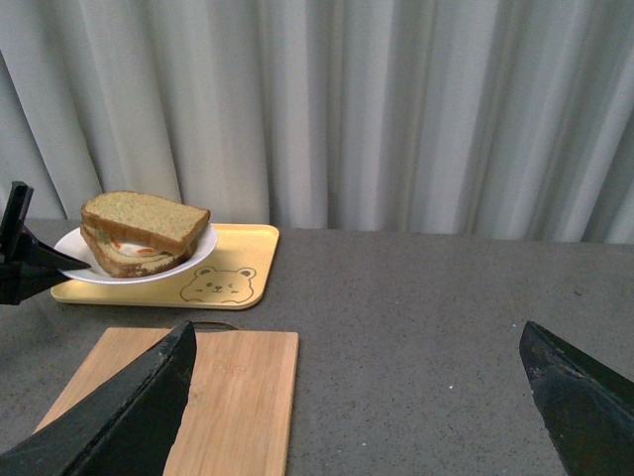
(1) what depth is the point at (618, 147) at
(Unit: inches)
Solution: ~24.9 in
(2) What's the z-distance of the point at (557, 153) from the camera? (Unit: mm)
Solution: ~652 mm
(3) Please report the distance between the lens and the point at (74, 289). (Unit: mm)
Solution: ~573 mm
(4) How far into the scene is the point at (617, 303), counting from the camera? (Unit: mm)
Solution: ~540 mm
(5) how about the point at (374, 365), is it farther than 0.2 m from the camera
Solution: Yes
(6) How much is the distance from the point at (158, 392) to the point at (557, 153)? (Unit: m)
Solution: ~0.739 m
